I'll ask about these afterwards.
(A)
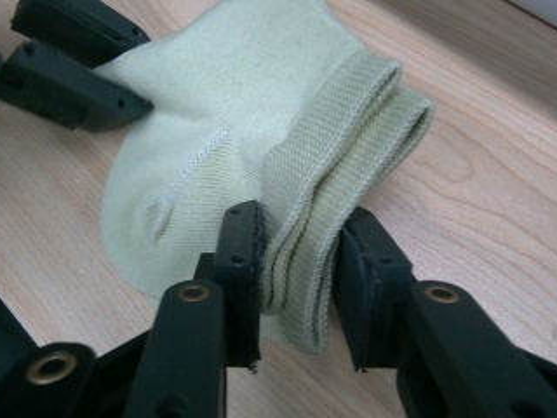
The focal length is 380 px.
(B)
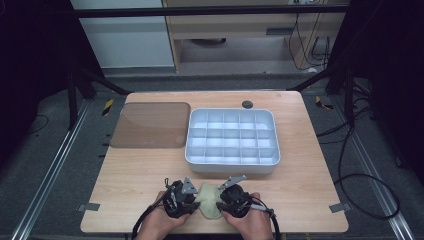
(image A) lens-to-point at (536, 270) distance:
11.0 cm.
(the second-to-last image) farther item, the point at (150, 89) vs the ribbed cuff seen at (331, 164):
The point at (150, 89).
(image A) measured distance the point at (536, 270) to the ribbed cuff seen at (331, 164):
7.3 cm.
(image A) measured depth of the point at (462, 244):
11.4 cm.
